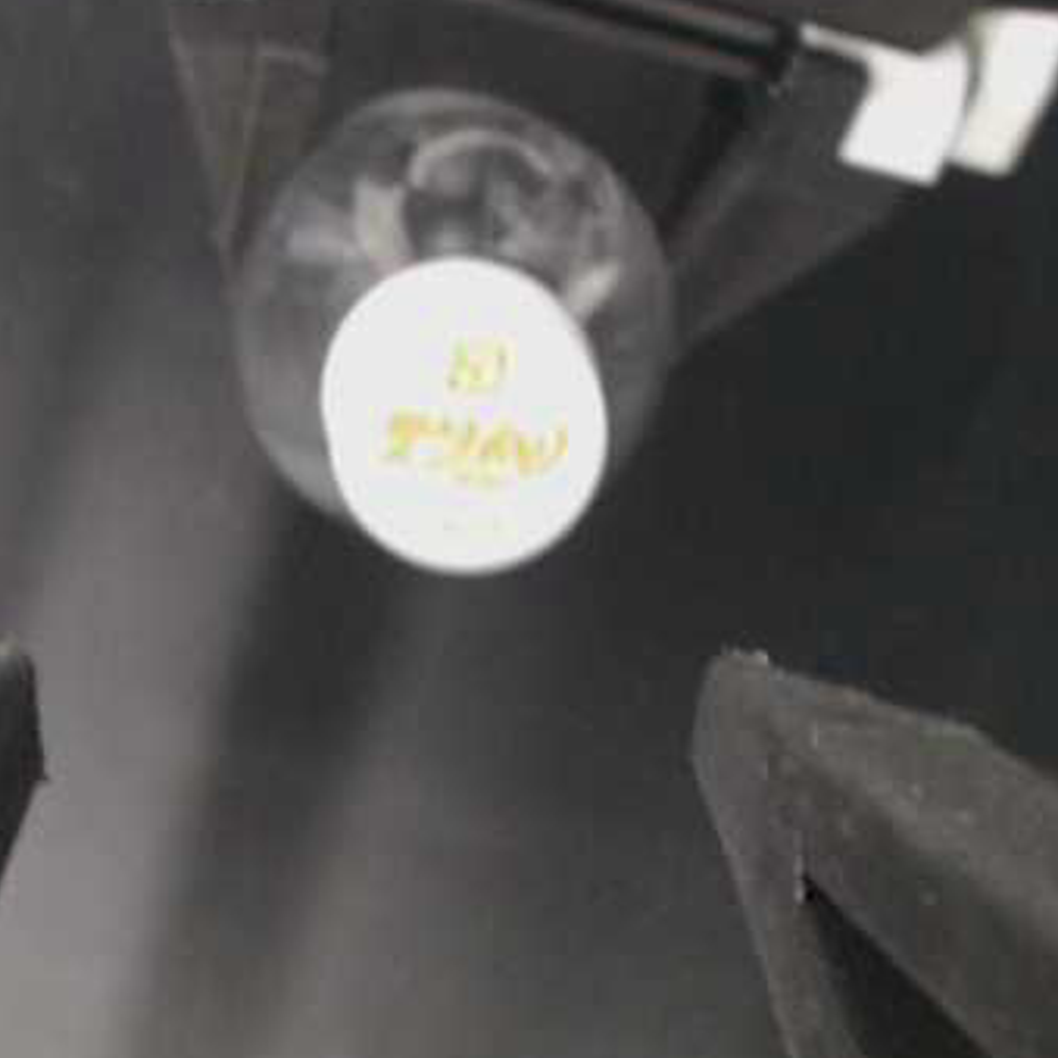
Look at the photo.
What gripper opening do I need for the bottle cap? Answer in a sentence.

A gripper closing on the bottle cap needs an opening of about 3.1 centimeters.

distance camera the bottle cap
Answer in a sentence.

From the viewpoint of this photo, the bottle cap is 22.3 centimeters away.

